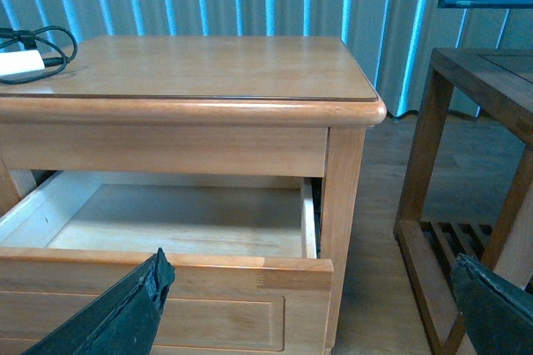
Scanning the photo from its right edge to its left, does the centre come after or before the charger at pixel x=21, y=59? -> Before
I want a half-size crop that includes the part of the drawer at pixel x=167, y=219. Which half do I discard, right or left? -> Right
